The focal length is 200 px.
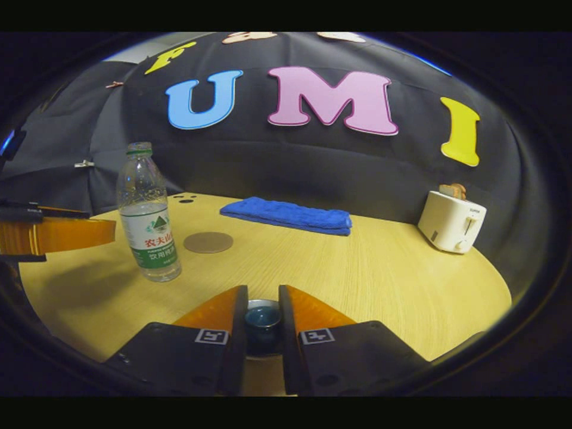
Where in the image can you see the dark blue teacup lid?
[262, 319]

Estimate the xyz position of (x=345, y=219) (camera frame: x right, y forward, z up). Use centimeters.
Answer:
(15.8, 48.8, -1.4)

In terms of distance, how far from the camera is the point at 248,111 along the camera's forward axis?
19.99 inches

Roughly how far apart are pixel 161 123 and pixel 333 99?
65.1 cm

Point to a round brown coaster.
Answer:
[208, 242]

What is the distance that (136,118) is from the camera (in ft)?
1.841

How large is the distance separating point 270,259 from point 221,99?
576mm

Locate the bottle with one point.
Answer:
(148, 226)

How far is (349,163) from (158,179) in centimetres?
49.3

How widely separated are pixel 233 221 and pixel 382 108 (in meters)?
0.567

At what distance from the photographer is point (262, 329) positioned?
9.0cm

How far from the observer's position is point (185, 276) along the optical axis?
9.80 inches

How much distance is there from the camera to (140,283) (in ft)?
0.682

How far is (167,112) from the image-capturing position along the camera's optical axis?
53.4 centimetres

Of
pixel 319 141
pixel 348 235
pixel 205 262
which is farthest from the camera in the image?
pixel 319 141

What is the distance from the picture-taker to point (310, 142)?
0.521m

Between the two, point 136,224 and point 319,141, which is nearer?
point 136,224

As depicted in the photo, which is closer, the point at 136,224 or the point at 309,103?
the point at 136,224

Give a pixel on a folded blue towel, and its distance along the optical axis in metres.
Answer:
[291, 215], 0.500 metres

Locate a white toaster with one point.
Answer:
[448,223]

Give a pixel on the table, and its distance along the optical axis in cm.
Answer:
(386,280), 27.3 cm

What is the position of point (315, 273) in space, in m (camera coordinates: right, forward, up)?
(0.050, 0.292, -0.108)

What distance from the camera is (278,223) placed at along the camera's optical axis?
484 millimetres
